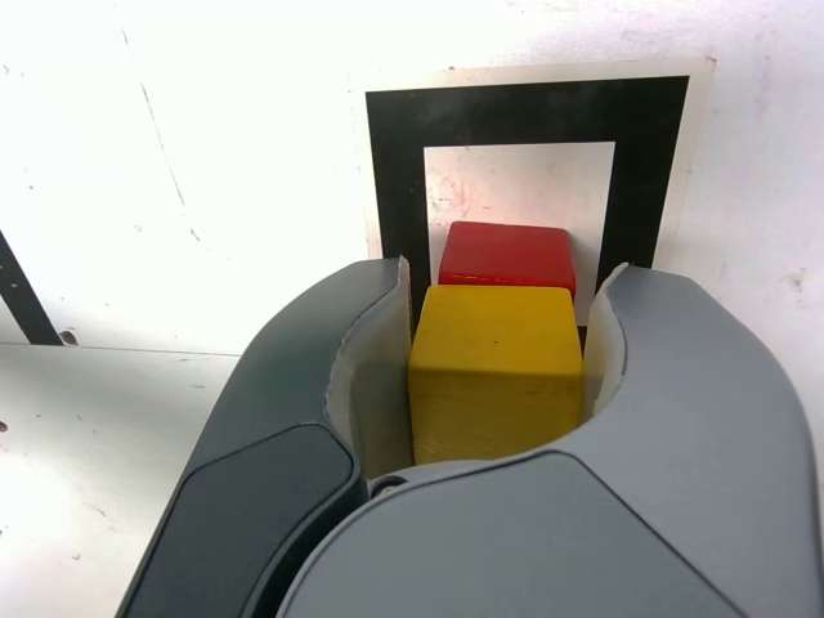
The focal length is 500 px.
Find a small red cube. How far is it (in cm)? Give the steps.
Position in the image: (484, 254)
Edges: (444, 249), (572, 264)
Span in the image = √((572 − 444)² + (264 − 249)²) = 129 px
True span ≈ 4.0 cm
Depth = focal length × true span / span in the image = 500 × 4.0 / 129 = 15.5 cm
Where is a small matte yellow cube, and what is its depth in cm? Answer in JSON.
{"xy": [496, 367], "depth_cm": 11.6}
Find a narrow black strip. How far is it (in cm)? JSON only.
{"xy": [32, 331], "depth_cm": 24.7}
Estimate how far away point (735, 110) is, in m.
0.147
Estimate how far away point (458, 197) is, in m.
0.176
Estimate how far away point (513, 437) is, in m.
0.122
